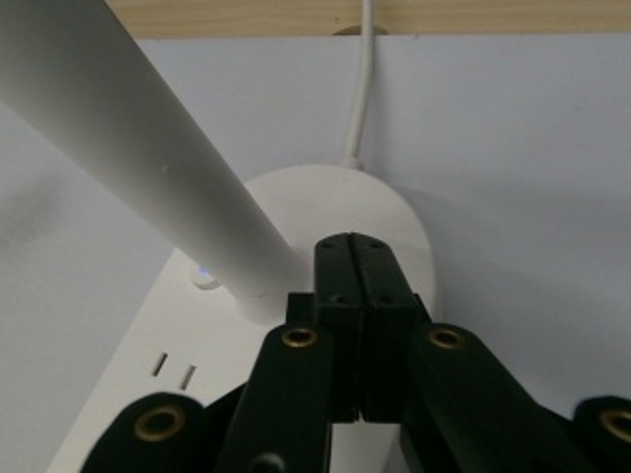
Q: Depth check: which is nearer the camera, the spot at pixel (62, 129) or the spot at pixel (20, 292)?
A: the spot at pixel (62, 129)
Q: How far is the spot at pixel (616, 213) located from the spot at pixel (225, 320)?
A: 13.5 centimeters
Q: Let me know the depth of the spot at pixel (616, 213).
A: 14.6 centimeters
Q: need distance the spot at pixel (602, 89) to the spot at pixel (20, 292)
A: 29.0 centimeters
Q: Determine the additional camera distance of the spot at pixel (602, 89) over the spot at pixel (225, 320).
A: 3.1 centimeters
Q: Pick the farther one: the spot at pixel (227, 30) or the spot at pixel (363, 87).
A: the spot at pixel (227, 30)
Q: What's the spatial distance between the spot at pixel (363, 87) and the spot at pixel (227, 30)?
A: 14.5 centimeters
